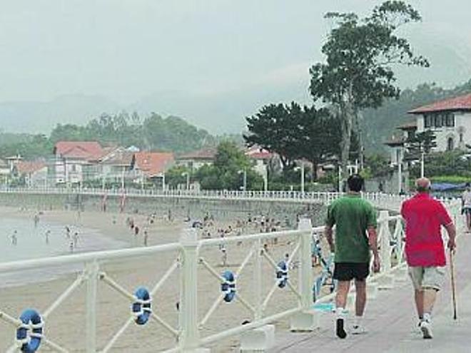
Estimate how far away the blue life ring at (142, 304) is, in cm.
808.6
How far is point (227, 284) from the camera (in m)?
9.781
